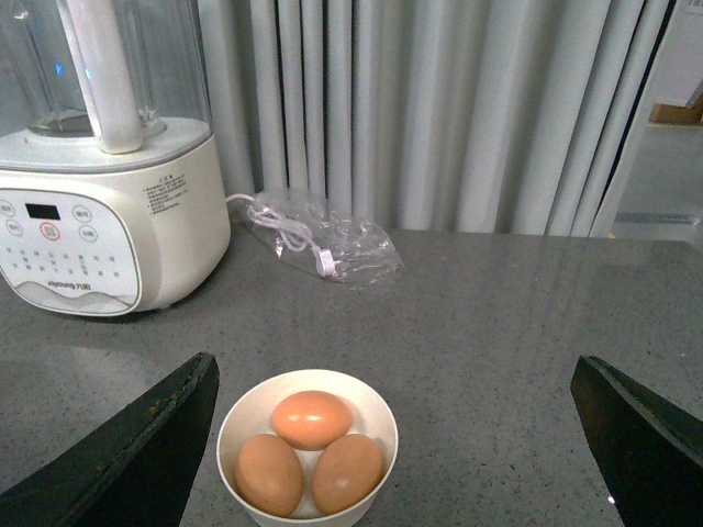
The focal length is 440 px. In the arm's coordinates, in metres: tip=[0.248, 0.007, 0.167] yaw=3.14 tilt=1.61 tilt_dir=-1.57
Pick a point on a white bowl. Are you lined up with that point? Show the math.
White bowl: pixel (225, 440)
Where the gripper would land if lowered straight down: below the picture
Error right in the picture ≈ -0.095 m
Error up in the picture ≈ 0.123 m
Picture right, in the arm's axes = (cos(yaw), sin(yaw)) = (cos(3.14), sin(3.14)) = (-1.000, 0.002)
Picture up, in the arm's axes = (-sin(yaw), cos(yaw)) = (-0.002, -1.000)
Move = error right * picture right + error up * picture up = -0.095 * (-1.000, 0.002) + 0.123 * (-0.002, -1.000) = (0.095, -0.123) m
Goal = tip + move = (0.248, 0.007) + (0.095, -0.123) = (0.343, -0.116) m
Distance to move = sqrt(0.095^2 + (-0.123)^2) = 0.155 m
Lined up (within 0.02 m)? 0.155 >= 0.02, so no
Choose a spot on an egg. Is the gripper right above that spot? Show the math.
Egg: pixel (313, 417)
Where the gripper would land if lowered straight down: below the picture
Error right in the picture ≈ -0.039 m
Error up in the picture ≈ 0.144 m
Picture right, in the arm's axes = (cos(yaw), sin(yaw)) = (cos(3.14), sin(3.14)) = (-1.000, 0.002)
Picture up, in the arm's axes = (-sin(yaw), cos(yaw)) = (-0.002, -1.000)
Move = error right * picture right + error up * picture up = -0.039 * (-1.000, 0.002) + 0.144 * (-0.002, -1.000) = (0.039, -0.144) m
Goal = tip + move = (0.248, 0.007) + (0.039, -0.144) = (0.287, -0.137) m
Distance to move = sqrt(0.039^2 + (-0.144)^2) = 0.149 m
Lined up (within 0.02 m)? 0.149 >= 0.02, so no
